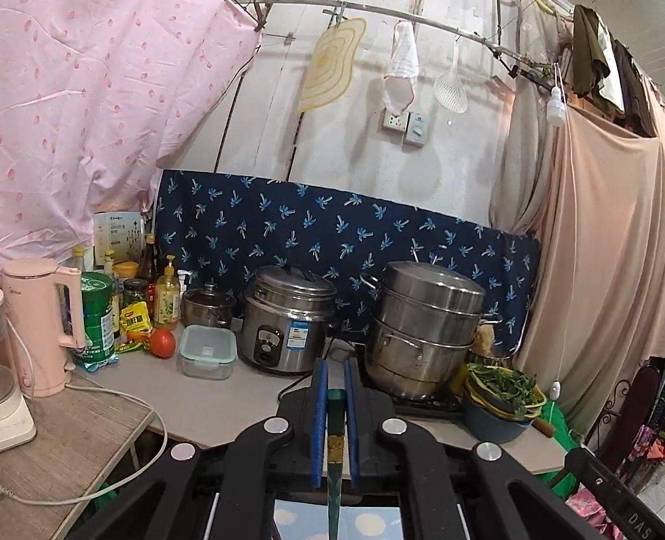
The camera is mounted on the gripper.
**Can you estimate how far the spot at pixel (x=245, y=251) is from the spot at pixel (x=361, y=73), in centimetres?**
I'd say 82.2 cm.

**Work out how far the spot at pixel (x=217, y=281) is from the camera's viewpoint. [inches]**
Close to 41.4 in.

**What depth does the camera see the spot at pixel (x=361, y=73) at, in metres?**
About 1.013 m.

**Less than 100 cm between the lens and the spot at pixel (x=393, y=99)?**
yes

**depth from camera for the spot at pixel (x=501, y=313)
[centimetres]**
Roughly 95.7 cm from the viewpoint.

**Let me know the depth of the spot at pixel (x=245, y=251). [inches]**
Its depth is about 40.3 in.

